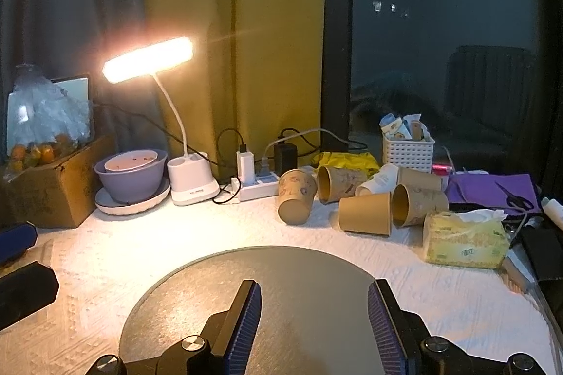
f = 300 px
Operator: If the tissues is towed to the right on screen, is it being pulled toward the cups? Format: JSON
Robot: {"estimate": "no"}
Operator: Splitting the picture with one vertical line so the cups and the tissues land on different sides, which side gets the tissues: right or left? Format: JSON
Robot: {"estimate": "right"}
